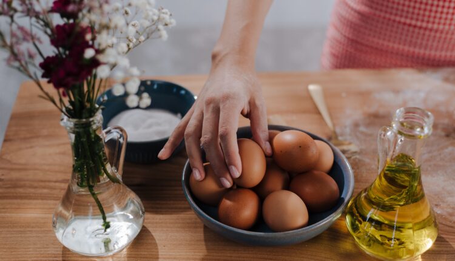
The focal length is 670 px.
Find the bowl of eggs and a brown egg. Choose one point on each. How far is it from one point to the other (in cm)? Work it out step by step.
Bowl of eggs: at (275, 189), depth ~ 74.9 cm
Brown egg: at (316, 190), depth ~ 73.7 cm
Gap across the image ~ 4.5 cm
Depth gap = 74.9 - 73.7 = 1.2 cm
Straight-line distance = sqrt(gap across the image**2 + depth gap**2) = sqrt(4.5**2 + 1.2**2) = 4.7 cm
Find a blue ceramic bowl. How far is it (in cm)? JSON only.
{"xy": [261, 227], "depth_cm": 74.4}
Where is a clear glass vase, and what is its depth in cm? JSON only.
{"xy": [97, 192], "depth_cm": 69.4}
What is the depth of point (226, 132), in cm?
74.4
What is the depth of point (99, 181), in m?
0.692
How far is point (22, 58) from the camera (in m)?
0.569
